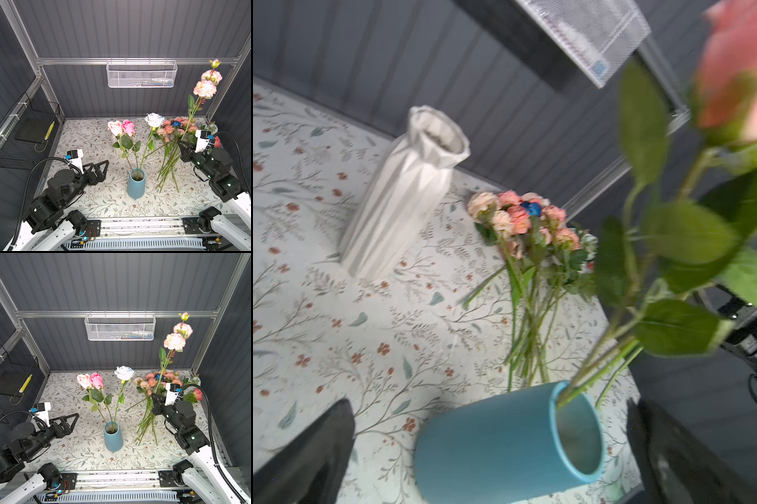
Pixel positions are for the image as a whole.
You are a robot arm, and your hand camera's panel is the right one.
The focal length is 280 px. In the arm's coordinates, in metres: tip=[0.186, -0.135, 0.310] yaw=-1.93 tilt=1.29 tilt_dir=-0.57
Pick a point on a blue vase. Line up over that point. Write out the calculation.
Blue vase: pixel (508, 440)
Where the gripper would land: (304, 496)
Offset right in the picture ~ 0.116 m
Offset up in the picture ~ 0.029 m
Picture right, in the arm's axes = (cos(yaw), sin(yaw)) = (cos(-1.93), sin(-1.93)) = (-0.352, -0.936)
Picture up, in the arm's axes = (-sin(yaw), cos(yaw)) = (0.936, -0.352)
Move = offset right * picture right + offset up * picture up = 0.116 * (-0.352, -0.936) + 0.029 * (0.936, -0.352) = (-0.014, -0.119) m
Target = tip + move = (0.186, -0.135) + (-0.014, -0.119) = (0.172, -0.254) m
Distance to move = sqrt((-0.014)**2 + (-0.119)**2) = 0.120 m
Lined up before the move (within 0.02 m)? 0.120 >= 0.02, so no
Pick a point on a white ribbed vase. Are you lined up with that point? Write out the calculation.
White ribbed vase: pixel (403, 196)
Where the gripper would land: (304, 496)
Offset right in the picture ~ -0.026 m, ignoring height (the point only appears right of the landing spot because of the viewpoint)
Offset up in the picture ~ 0.228 m
Picture right, in the arm's axes = (cos(yaw), sin(yaw)) = (cos(-1.93), sin(-1.93)) = (-0.352, -0.936)
Picture up, in the arm's axes = (-sin(yaw), cos(yaw)) = (0.936, -0.352)
Move = offset right * picture right + offset up * picture up = -0.026 * (-0.352, -0.936) + 0.228 * (0.936, -0.352) = (0.223, -0.056) m
Target = tip + move = (0.186, -0.135) + (0.223, -0.056) = (0.409, -0.191) m
Distance to move = sqrt(0.223**2 + (-0.056)**2) = 0.230 m
Lined up (within 0.02 m)? 0.230 >= 0.02, so no
